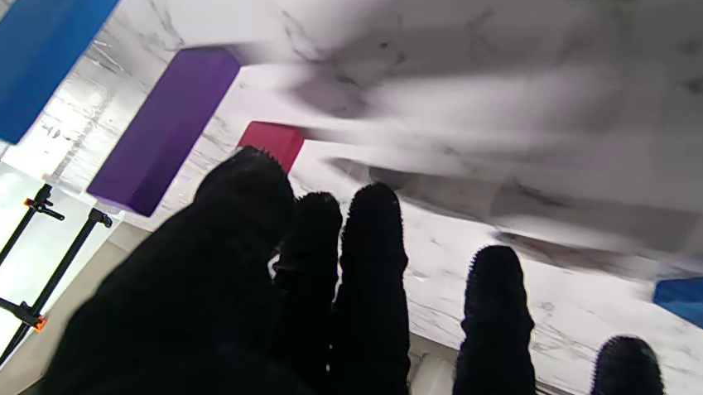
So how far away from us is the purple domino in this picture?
about 10.2 centimetres
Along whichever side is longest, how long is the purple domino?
about 4.3 centimetres
